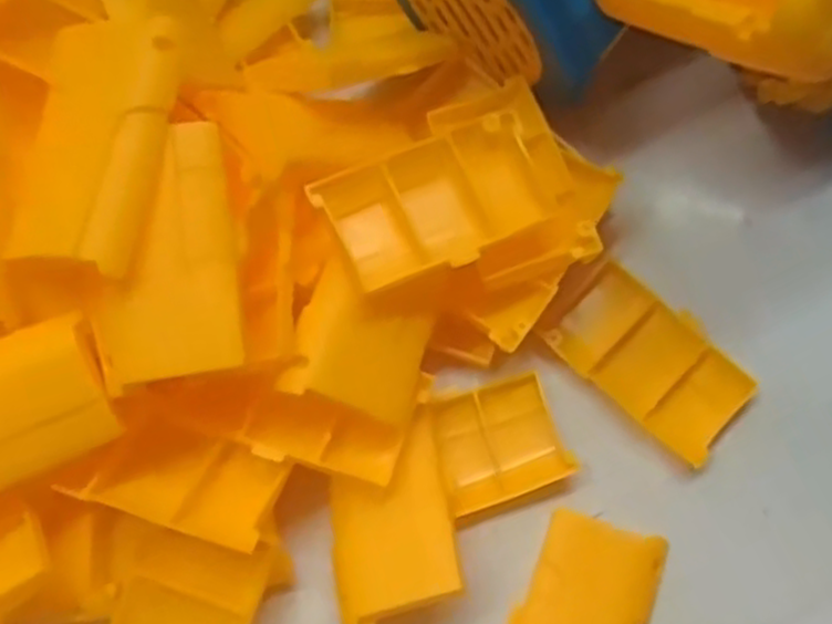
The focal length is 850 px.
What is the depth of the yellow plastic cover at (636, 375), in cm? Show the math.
Opposite edges: (568, 302), (723, 430)
Actual size ≈ 6.4 cm
Size in the image = √((723 − 568)² + (430 − 302)²) = 201 px
Depth = focal length × actual size / size in the image = 850 × 6.4 / 201 = 27.1 cm
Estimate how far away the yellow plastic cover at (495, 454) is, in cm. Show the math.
Opposite edges: (439, 463), (555, 425)
Actual size ≈ 3.7 cm
Size in the image = √((555 − 439)² + (463 − 425)²) = 122 px
Depth = focal length × actual size / size in the image = 850 × 3.7 / 122 = 25.8 cm
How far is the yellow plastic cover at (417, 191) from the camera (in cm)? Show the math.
Opposite edges: (341, 250), (537, 174)
Actual size ≈ 5.9 cm
Size in the image = √((537 − 341)² + (250 − 174)²) = 210 px
Depth = focal length × actual size / size in the image = 850 × 5.9 / 210 = 23.9 cm
